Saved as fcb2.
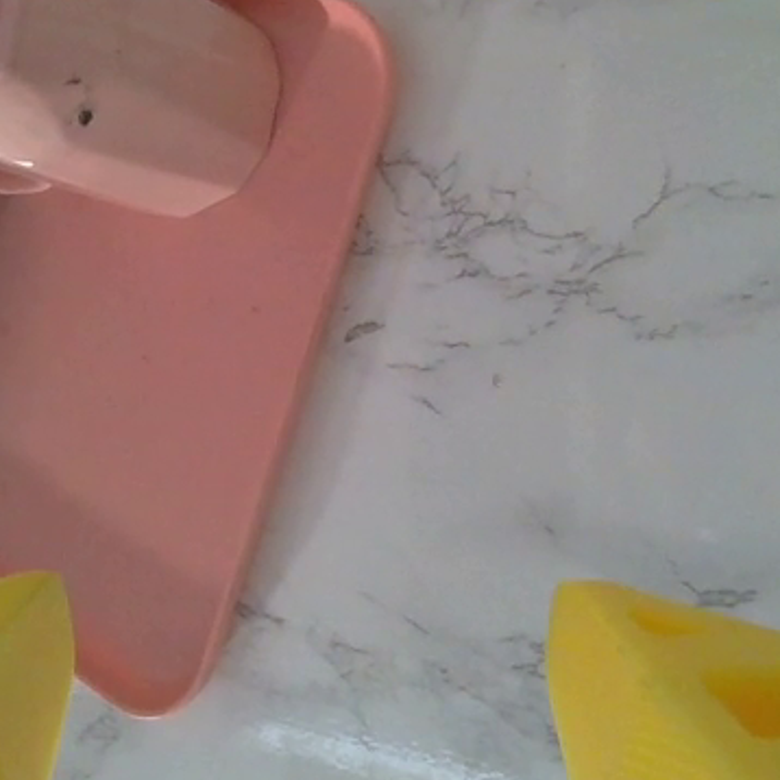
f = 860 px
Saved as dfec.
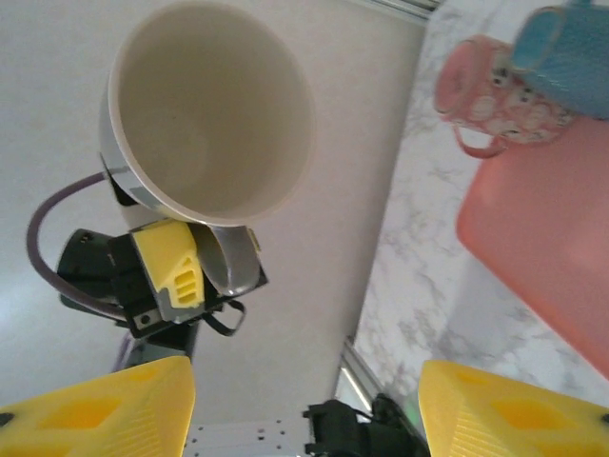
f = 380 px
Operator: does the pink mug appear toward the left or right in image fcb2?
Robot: left
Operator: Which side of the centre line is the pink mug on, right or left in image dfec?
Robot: right
